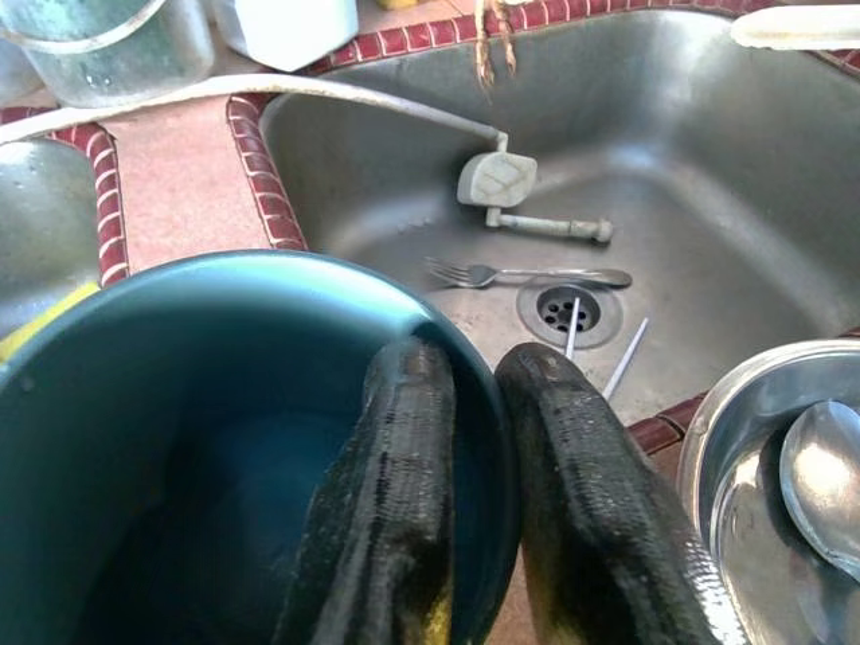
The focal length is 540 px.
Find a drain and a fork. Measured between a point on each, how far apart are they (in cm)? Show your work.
Drain: at (544, 301), depth ≈ 44.8 cm
Fork: at (473, 276), depth ≈ 45.9 cm
Gap in the image plane ≈ 6.2 cm
Depth gap = 45.9 - 44.8 = 1.1 cm
Total distance = sqrt(gap in the image plane^2 + depth gap^2) = sqrt(6.2^2 + 1.1^2) = 6.3 cm
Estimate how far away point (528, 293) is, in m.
0.453
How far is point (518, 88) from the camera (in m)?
0.456
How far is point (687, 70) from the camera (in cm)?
46.8
